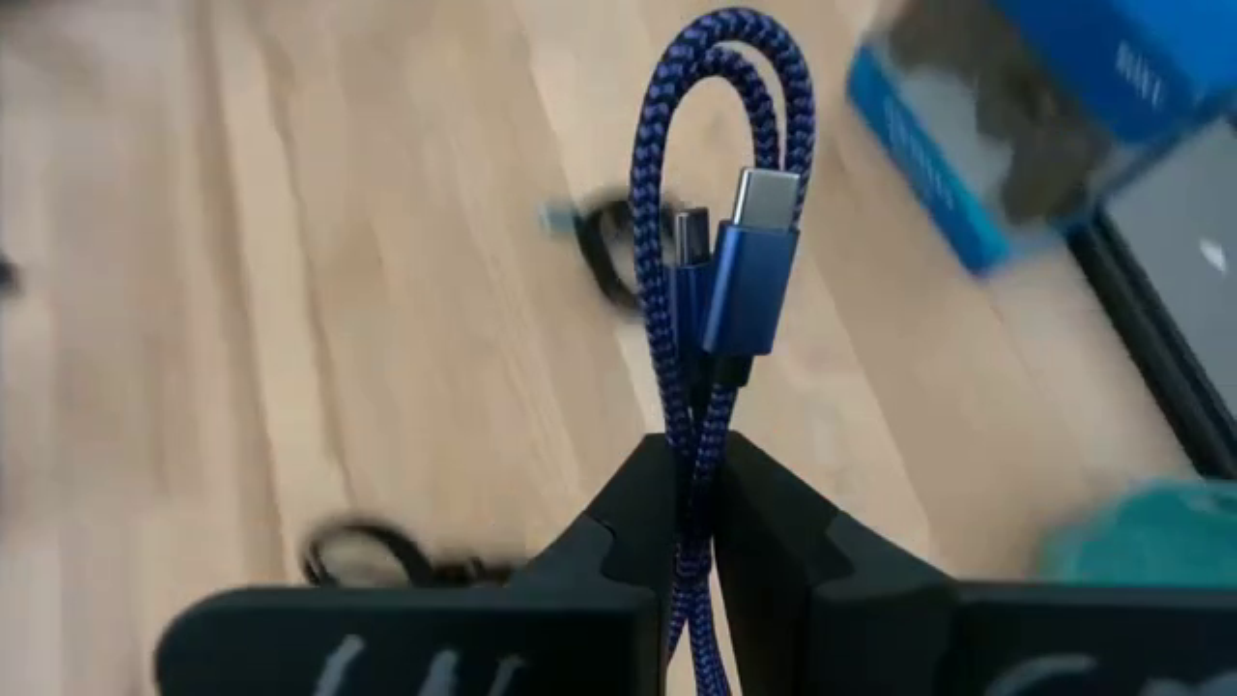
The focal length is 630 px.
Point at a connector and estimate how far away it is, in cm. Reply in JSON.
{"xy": [758, 238], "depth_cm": 8.1}
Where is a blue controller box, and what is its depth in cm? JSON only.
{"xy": [1029, 97], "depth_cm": 31.0}
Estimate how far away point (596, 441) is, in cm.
38.7
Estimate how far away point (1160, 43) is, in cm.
23.4
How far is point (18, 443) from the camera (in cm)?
41.0
